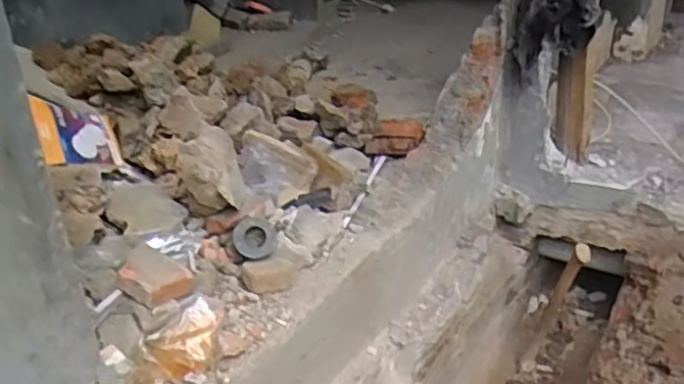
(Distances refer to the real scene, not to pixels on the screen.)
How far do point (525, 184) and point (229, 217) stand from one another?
1139 millimetres

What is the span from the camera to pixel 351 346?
4.762 feet

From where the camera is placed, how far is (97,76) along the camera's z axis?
1536 millimetres

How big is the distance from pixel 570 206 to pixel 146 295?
1458mm

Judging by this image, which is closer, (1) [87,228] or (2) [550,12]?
(1) [87,228]

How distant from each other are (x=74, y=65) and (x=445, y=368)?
124.8cm

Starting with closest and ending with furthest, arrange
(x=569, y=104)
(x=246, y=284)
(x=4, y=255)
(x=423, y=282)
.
1. (x=4, y=255)
2. (x=246, y=284)
3. (x=423, y=282)
4. (x=569, y=104)

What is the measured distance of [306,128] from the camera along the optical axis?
1.78 meters

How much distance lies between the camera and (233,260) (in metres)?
1.33

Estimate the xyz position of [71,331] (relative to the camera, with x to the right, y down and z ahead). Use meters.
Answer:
(-0.262, 0.135, 0.628)

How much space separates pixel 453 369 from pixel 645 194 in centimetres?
81.0

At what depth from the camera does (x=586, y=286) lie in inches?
98.34

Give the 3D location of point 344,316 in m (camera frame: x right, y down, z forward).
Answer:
(0.005, 0.265, 1.385)

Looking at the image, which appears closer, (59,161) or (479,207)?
(59,161)

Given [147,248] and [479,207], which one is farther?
[479,207]

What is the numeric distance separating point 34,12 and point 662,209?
194.0cm

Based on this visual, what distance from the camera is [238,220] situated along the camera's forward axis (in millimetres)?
1317

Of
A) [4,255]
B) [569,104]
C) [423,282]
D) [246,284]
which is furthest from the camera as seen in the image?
[569,104]

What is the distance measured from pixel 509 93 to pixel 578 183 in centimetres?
36.4

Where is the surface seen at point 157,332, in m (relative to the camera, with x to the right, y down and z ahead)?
(-0.305, 0.232, 1.070)

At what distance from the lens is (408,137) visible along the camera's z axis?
1860 millimetres

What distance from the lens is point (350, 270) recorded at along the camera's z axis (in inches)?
54.16

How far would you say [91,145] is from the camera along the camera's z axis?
1370 mm
